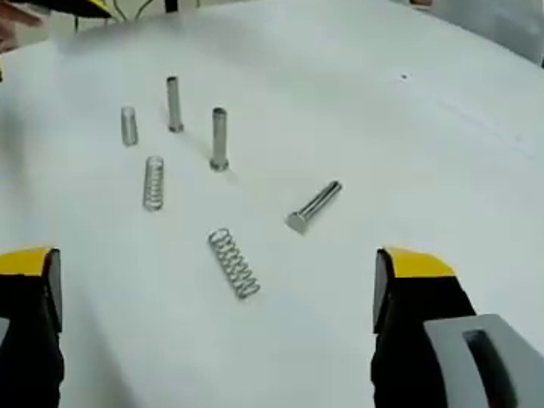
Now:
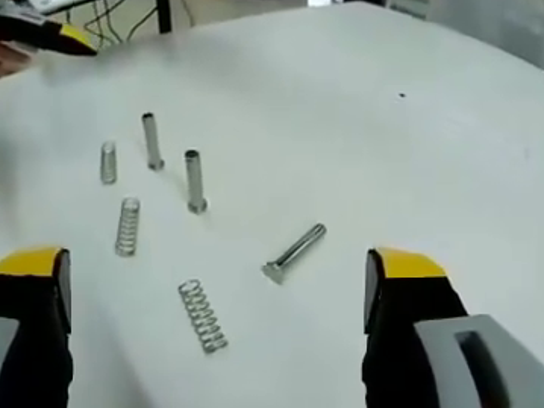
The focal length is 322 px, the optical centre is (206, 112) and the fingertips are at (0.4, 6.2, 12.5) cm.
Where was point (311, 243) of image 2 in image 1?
[329, 198]
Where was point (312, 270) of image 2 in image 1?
[331, 223]
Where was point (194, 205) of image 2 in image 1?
[216, 163]
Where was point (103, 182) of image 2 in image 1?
[125, 144]
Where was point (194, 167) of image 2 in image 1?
[221, 124]
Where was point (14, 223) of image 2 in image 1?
[32, 187]
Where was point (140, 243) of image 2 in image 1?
[166, 198]
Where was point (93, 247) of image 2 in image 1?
[117, 205]
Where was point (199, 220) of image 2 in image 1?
[221, 177]
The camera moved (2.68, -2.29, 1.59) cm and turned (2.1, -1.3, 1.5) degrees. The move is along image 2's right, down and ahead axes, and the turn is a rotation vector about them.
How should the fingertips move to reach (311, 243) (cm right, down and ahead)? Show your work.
In image 1: (329, 198)
Lens distortion: too large to triangulate
Depth ≈ 22.3 cm
Right of the camera ≈ 8.0 cm
Down from the camera ≈ 10.0 cm
Offset = (right, down, depth) − fingertips = (8.0, 10.0, 22.3) − (0.4, 6.2, 12.5) = (7.6, 3.8, 9.8) cm
If I closed now, would that point be between the fingertips? no
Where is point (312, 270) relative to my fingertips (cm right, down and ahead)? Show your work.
In image 1: (331, 223)
Lens distortion: too large to triangulate
Depth ≈ 20.3 cm
Right of the camera ≈ 7.7 cm
Down from the camera ≈ 11.4 cm
Offset = (right, down, depth) − fingertips = (7.7, 11.4, 20.3) − (0.4, 6.2, 12.5) = (7.3, 5.2, 7.8) cm
If I closed now, would that point be between the fingertips? no
